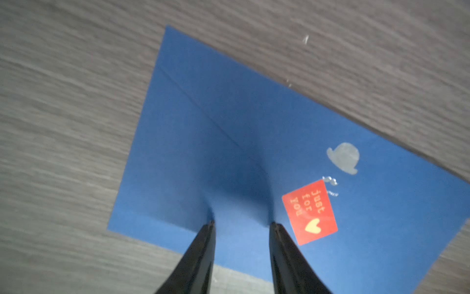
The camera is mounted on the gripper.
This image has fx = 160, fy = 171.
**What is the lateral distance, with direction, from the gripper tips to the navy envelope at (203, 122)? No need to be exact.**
2 cm left

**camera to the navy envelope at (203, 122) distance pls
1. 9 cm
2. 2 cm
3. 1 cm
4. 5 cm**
1

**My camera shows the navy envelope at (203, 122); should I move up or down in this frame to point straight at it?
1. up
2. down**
1

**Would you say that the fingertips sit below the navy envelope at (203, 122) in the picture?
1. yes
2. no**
1

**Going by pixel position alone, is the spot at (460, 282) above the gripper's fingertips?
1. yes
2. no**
2

